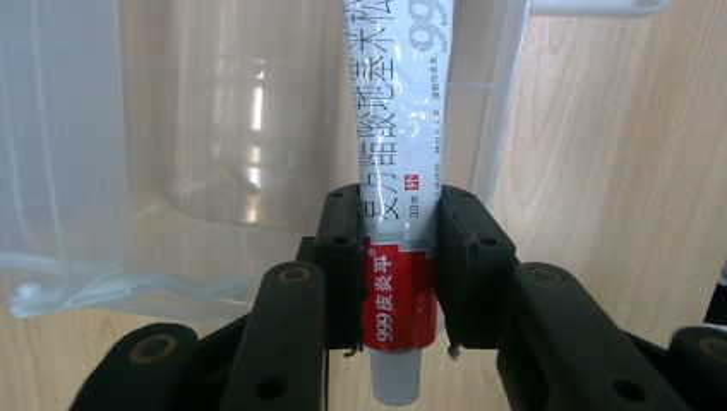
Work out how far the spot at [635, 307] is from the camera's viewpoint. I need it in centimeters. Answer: 23.6 centimeters
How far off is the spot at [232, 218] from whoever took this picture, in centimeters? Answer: 24.5 centimeters
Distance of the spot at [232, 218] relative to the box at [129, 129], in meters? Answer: 0.085 meters
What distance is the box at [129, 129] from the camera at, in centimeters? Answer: 23.5 centimeters
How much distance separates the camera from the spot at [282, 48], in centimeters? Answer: 21.6 centimeters
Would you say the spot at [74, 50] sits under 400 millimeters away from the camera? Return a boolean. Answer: true
